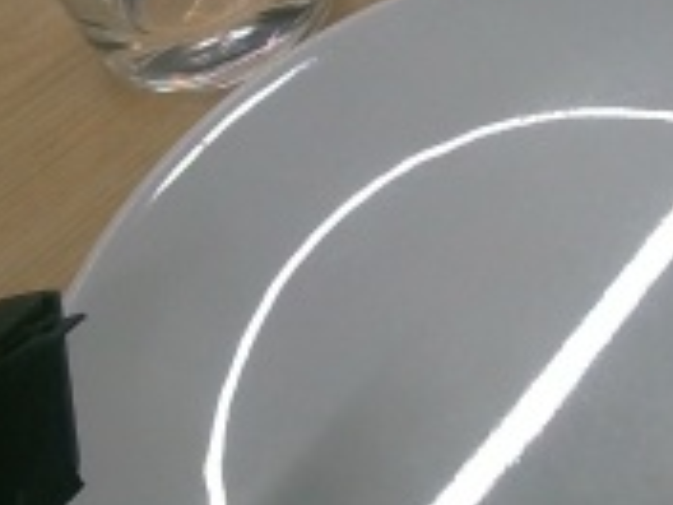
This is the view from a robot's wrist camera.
distance from camera to the spot at x=338, y=43 (meters):
0.162
camera-to-spot at x=636, y=185 distance (meters):
0.150
distance camera to the spot at x=629, y=395 (meters):
0.130
farthest of the spot at x=560, y=411 and the spot at x=361, y=154:
spot at x=361, y=154
the spot at x=388, y=250 to the spot at x=556, y=461 depth separation (meters):
0.025
straight-line distance the spot at x=556, y=461 to the spot at x=338, y=43 (meters):
0.088
